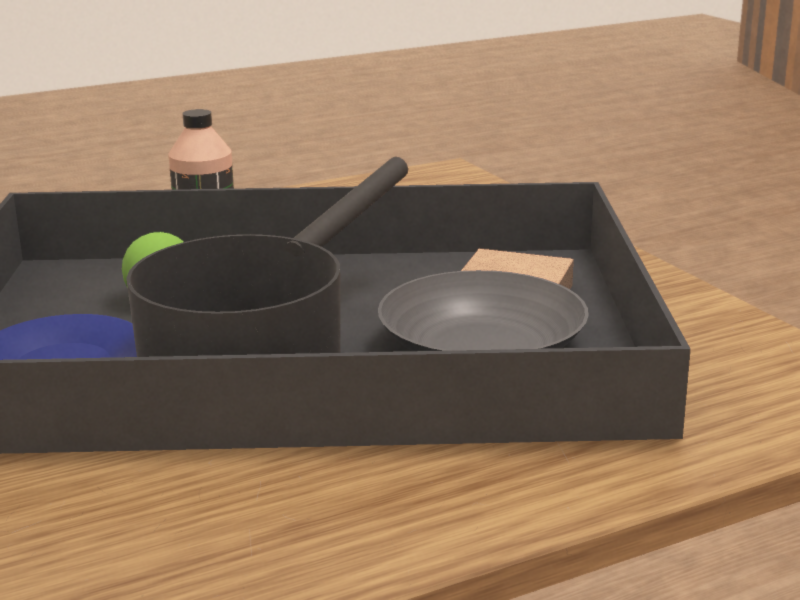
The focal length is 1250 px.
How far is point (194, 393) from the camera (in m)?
0.92
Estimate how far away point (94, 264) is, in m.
1.28
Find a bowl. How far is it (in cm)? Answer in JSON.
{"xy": [482, 312], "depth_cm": 113.1}
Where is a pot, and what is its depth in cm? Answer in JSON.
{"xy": [249, 286], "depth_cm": 109.2}
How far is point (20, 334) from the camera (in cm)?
108.9
